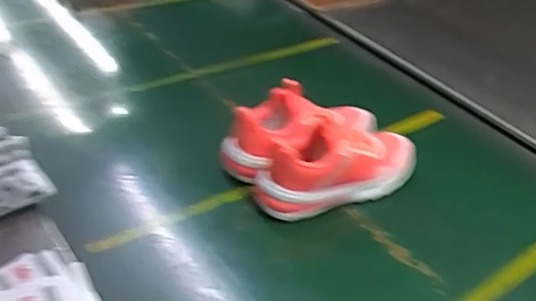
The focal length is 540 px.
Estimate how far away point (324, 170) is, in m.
0.776
